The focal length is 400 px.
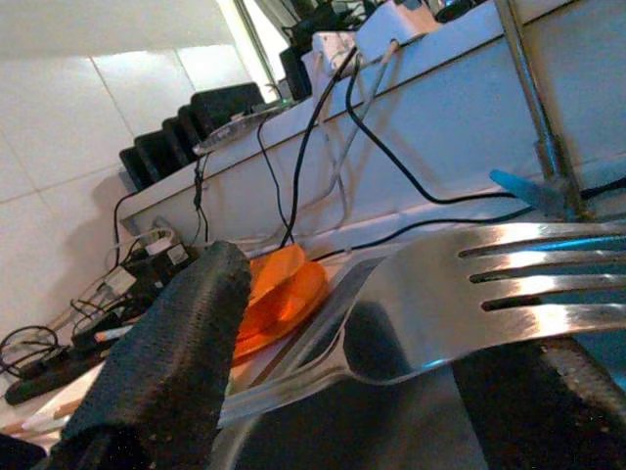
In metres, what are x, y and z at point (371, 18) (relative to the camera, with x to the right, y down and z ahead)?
(0.063, -0.230, 0.428)

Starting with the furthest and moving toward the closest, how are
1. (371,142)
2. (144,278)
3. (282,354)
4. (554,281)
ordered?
(144,278), (371,142), (282,354), (554,281)

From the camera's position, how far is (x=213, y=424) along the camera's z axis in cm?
7.1

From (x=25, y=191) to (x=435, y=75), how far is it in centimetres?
83.0

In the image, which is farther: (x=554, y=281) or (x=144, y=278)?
(x=144, y=278)

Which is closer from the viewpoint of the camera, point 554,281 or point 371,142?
point 554,281

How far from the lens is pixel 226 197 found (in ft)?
2.335

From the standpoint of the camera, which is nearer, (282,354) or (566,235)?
(566,235)

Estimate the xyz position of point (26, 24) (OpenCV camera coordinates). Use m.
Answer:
(-0.640, -0.455, 0.879)

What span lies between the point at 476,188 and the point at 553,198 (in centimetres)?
10.4

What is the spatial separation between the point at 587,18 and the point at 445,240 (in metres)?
0.394

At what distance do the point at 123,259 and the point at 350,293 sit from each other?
2.108 ft

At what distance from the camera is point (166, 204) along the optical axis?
2.765ft

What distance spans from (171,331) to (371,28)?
443 mm

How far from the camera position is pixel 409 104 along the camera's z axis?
0.466 meters

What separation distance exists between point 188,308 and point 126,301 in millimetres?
794

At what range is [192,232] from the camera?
32.64 inches

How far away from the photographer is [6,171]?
31.39 inches

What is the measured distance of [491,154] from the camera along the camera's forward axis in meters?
0.444

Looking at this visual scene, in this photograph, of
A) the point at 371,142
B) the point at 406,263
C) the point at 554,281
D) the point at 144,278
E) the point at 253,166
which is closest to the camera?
the point at 554,281

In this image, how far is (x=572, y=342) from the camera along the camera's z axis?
6.4 centimetres

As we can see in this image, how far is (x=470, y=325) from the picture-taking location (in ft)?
0.241

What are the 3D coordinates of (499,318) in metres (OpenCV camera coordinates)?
(0.034, 0.016, 0.071)
